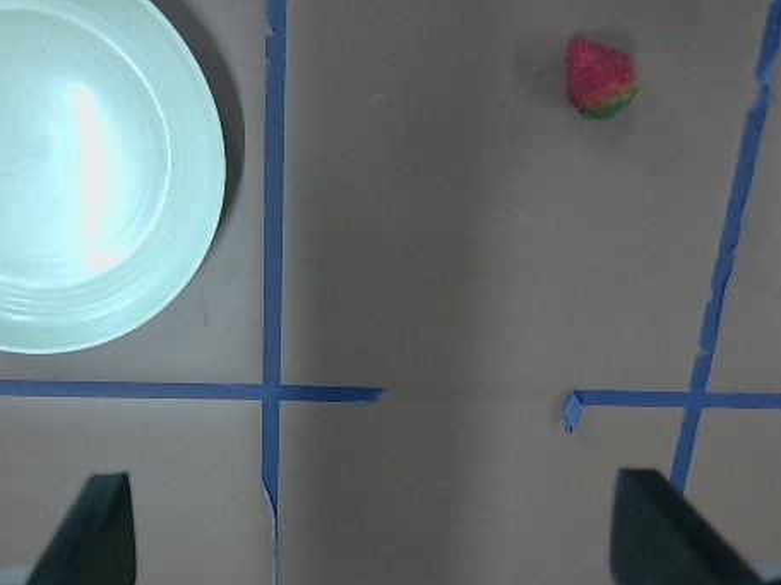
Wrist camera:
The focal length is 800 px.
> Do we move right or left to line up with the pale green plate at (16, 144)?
left
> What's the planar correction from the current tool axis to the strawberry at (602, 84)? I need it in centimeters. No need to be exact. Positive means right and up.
(12, 9)
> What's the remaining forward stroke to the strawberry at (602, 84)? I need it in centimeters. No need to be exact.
23
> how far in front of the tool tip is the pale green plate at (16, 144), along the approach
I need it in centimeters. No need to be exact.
25
